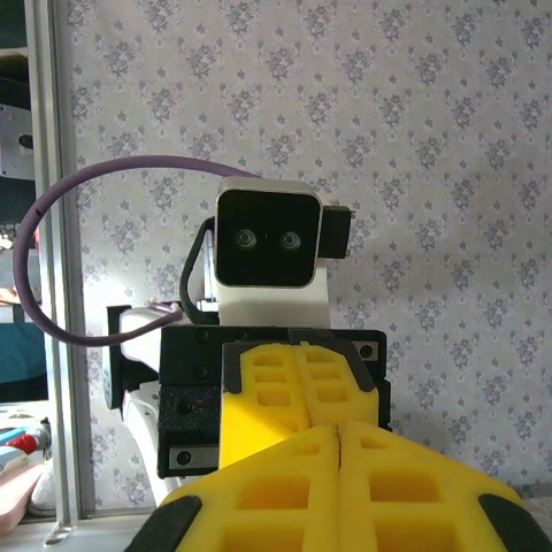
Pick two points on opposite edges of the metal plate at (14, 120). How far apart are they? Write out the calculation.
True size ≈ 11.5 cm
Edge pixels: (14, 108), (17, 179)
Apparent size = sqrt((17 - 14)^2 + (179 - 108)^2) = 71 px
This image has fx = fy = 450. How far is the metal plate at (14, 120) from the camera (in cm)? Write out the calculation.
Depth = focal length * true size / apparent size = 450 * 11.5 / 71 = 72.9 cm
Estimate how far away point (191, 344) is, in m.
0.181
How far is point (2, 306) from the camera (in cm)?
75.5
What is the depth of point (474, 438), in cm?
75.2
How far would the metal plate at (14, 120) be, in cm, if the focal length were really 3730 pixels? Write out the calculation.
Depth = focal length * true size / apparent size = 3730 * 11.5 / 71 = 604.2 cm
